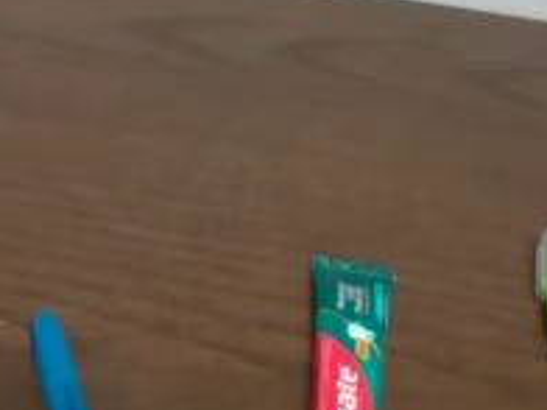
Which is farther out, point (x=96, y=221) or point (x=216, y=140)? Point (x=216, y=140)
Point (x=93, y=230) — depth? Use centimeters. 37.5 centimeters
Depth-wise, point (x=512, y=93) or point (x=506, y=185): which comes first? Point (x=506, y=185)
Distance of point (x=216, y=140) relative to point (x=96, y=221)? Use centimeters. 8.4 centimeters
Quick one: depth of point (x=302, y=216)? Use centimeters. 40.5 centimeters
